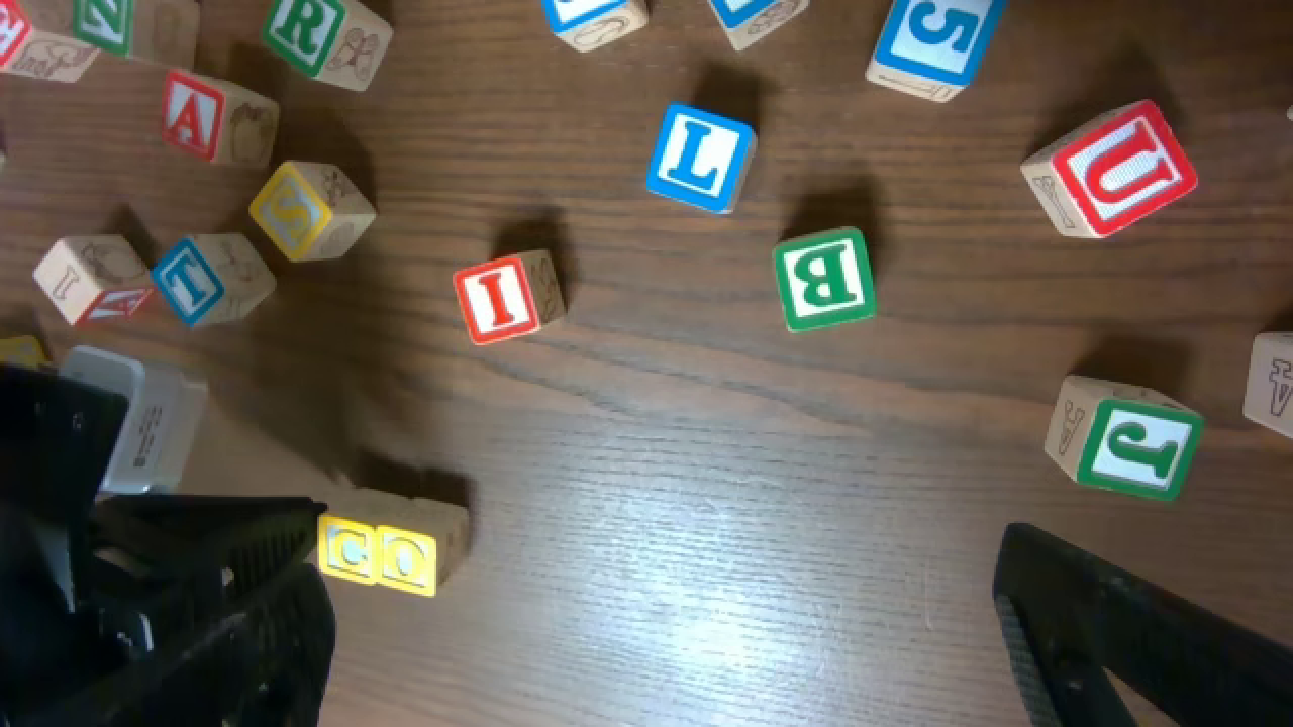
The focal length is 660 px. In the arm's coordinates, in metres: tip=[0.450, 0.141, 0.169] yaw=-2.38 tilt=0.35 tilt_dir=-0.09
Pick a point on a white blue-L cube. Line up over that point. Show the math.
White blue-L cube: pixel (708, 142)
Spot straight below the gripper: (745, 376)
Error right in the image ≈ -0.013 m
Error up in the image ≈ 0.085 m
Image right, in the arm's axes = (cos(yaw), sin(yaw)) = (cos(-2.38), sin(-2.38)) = (-0.724, -0.690)
Image up, in the arm's axes = (-sin(yaw), cos(yaw)) = (0.690, -0.724)
Move = error right × image right + error up × image up = -0.013 × (-0.724, -0.690) + 0.085 × (0.690, -0.724) = (0.068, -0.053) m
New position = tip + move = (0.450, 0.141) + (0.068, -0.053) = (0.518, 0.088) m
Length of the move = √(0.068² + (-0.053)²) = 0.086 m
Already lined up (within 0.02 m)? 0.086 ≥ 0.02, so no
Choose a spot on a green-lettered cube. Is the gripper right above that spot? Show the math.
Green-lettered cube: pixel (819, 261)
Spot straight below the gripper: (745, 376)
Error right in the image ≈ 0.025 m
Error up in the image ≈ 0.047 m
Image right, in the arm's axes = (cos(yaw), sin(yaw)) = (cos(-2.38), sin(-2.38)) = (-0.724, -0.690)
Image up, in the arm's axes = (-sin(yaw), cos(yaw)) = (0.690, -0.724)
Move = error right × image right + error up × image up = 0.025 × (-0.724, -0.690) + 0.047 × (0.690, -0.724) = (0.014, -0.051) m
New position = tip + move = (0.450, 0.141) + (0.014, -0.051) = (0.464, 0.090) m
Length of the move = √(0.014² + (-0.051)²) = 0.053 m
Lined up (within 0.02 m)? 0.053 ≥ 0.02, so no
